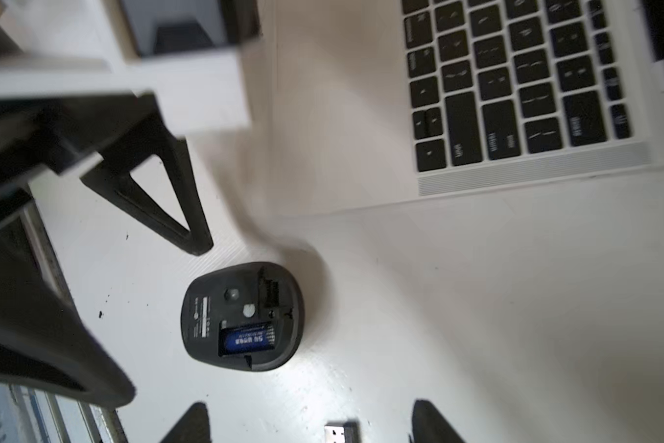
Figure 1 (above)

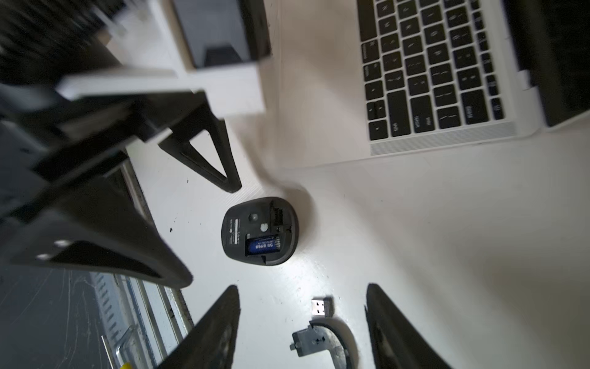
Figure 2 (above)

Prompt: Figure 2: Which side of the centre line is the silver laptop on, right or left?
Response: right

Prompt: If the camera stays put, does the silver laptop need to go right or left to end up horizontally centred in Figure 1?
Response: left

